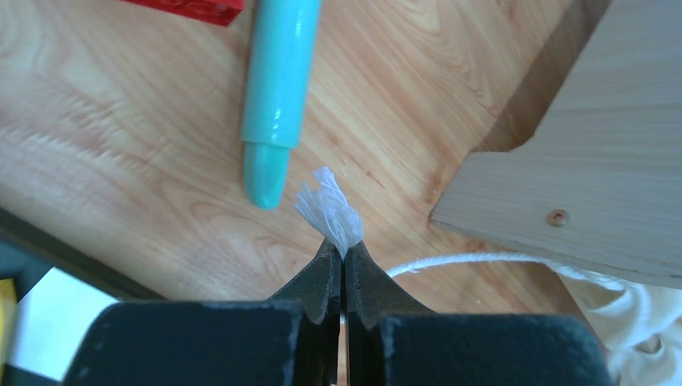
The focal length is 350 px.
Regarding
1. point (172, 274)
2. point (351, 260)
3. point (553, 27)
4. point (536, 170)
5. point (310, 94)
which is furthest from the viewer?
point (553, 27)

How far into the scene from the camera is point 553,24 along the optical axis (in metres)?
0.350

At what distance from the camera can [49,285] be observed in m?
0.131

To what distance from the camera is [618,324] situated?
24.3 cm

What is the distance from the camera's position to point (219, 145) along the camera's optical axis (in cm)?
19.3

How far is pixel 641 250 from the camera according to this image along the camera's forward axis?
174mm

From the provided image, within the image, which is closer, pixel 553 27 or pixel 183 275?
pixel 183 275

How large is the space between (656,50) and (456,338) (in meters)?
0.319

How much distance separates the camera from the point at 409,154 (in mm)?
270

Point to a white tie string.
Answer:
(330,211)

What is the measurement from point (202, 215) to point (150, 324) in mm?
172

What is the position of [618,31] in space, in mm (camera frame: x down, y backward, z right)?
(-134, -279, 221)

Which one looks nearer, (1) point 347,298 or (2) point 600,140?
(1) point 347,298

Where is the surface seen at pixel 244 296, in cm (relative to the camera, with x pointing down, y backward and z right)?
(6.2, -21.3, -6.3)

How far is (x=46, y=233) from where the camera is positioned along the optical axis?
0.510 ft

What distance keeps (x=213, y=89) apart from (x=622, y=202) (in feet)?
0.775

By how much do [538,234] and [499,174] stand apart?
0.065 meters

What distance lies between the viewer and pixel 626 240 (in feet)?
0.593
